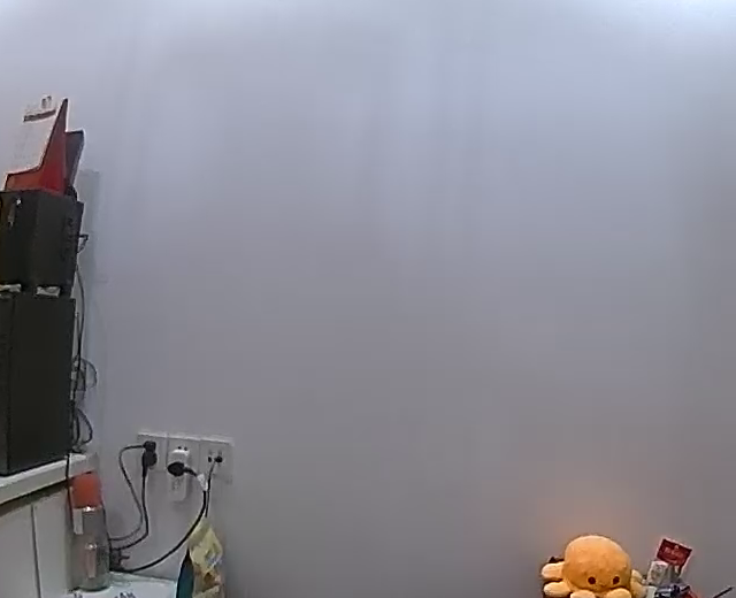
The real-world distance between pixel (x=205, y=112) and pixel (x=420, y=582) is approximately 122 centimetres.
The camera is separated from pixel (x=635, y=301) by 150 centimetres.
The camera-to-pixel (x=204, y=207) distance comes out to 165 centimetres.
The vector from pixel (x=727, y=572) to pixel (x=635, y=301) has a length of 68 centimetres.
